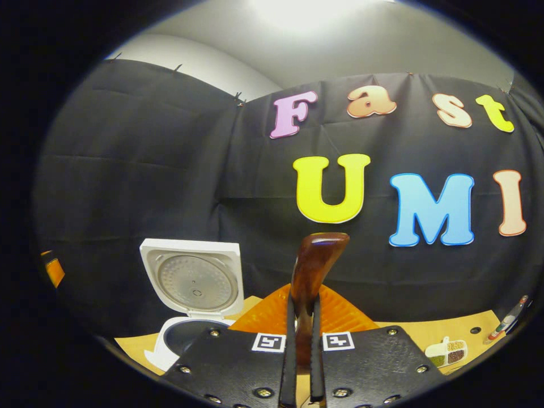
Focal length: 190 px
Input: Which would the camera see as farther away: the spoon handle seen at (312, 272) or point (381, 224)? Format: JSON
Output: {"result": "point (381, 224)"}
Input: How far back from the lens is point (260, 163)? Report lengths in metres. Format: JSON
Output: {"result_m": 0.920}
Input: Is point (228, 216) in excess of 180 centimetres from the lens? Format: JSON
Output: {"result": false}
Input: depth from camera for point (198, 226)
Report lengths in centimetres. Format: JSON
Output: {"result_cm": 105.6}
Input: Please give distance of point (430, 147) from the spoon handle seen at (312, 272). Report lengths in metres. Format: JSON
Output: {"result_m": 0.759}
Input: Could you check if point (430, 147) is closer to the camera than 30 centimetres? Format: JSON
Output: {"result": false}
